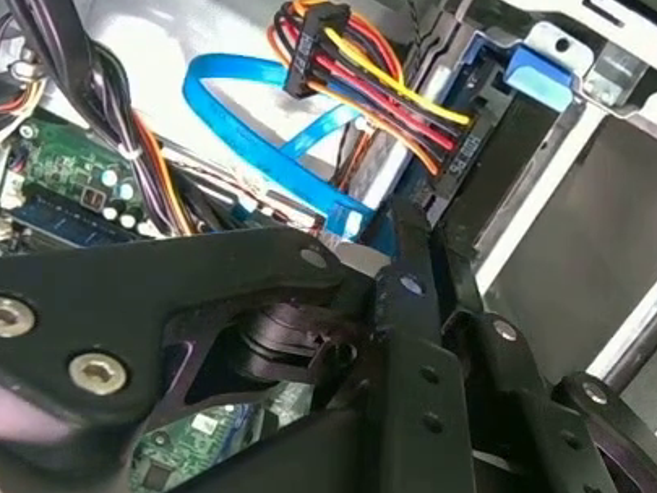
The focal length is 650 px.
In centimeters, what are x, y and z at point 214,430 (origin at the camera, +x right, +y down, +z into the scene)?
(-6.8, 11.1, 38.7)

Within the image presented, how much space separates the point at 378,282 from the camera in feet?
0.382

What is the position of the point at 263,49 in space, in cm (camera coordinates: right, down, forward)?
(-3.1, -9.4, 31.6)

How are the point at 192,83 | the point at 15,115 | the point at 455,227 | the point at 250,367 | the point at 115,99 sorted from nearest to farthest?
1. the point at 250,367
2. the point at 455,227
3. the point at 192,83
4. the point at 115,99
5. the point at 15,115

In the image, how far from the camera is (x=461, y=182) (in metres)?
0.174

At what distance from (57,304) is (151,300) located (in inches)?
0.46

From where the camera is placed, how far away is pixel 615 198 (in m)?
0.247

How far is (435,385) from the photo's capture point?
0.285ft

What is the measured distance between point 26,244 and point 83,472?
29.9 cm

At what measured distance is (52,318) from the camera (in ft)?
0.243

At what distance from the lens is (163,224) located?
0.294m

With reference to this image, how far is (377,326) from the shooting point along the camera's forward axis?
0.102 meters

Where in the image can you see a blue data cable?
[252, 138]

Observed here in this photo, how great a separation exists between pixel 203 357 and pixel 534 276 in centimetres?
23.0

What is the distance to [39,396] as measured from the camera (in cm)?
6.5

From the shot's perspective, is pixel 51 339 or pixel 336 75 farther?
pixel 336 75

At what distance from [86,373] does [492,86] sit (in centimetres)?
13.0

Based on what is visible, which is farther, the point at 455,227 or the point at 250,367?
the point at 455,227
